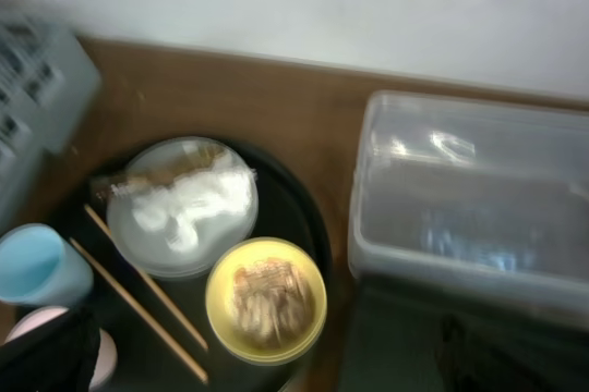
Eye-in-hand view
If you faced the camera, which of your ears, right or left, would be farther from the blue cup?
left
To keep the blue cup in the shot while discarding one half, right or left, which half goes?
right
